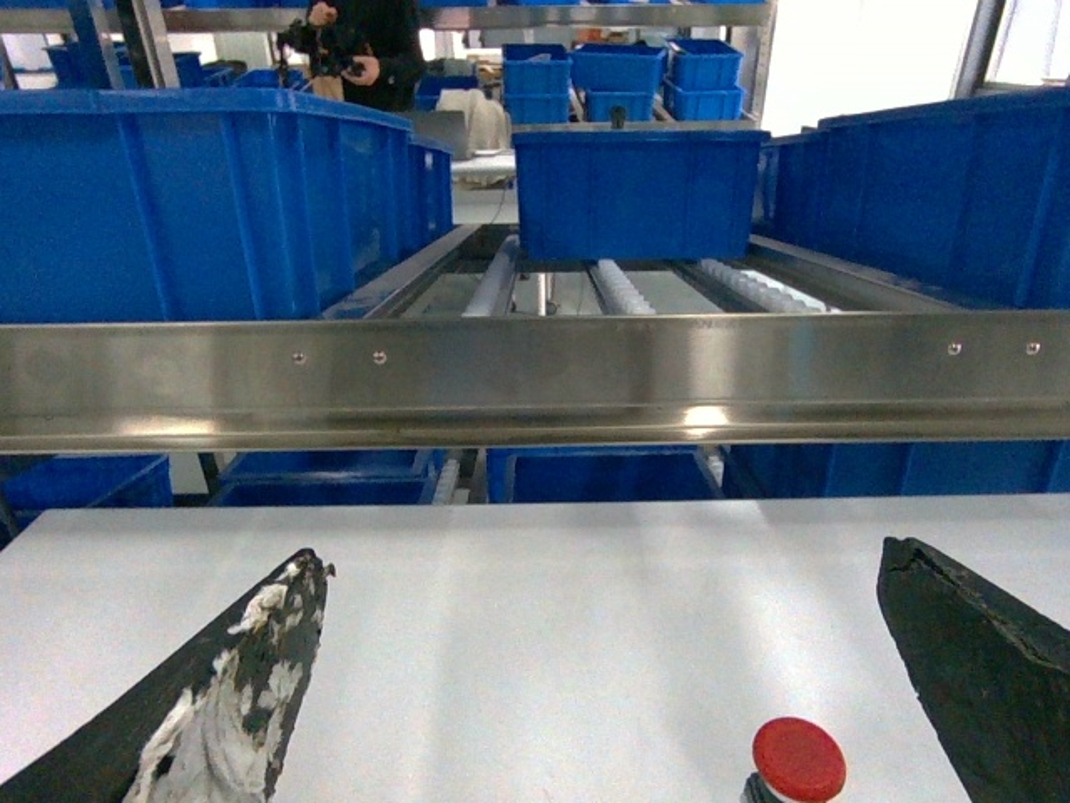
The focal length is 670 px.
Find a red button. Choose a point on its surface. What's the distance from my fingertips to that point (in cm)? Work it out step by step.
Where the fingertips would meet: at (603, 569), depth ≈ 10.0 cm
Red button: at (794, 758), depth ≈ 27.6 cm
Forward = object depth - fingertip depth = 27.6 - 10.0 = 17.6 cm
Right of the fingertips ≈ 9.5 cm
Down from the fingertips ≈ 11.9 cm
Straight-line distance = √(forward² + right² + down²) = √(17.6² + 9.5² + 11.9²) = 23.3 cm
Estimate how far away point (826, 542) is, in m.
0.525
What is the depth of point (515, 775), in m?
0.355
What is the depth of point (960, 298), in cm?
52.2
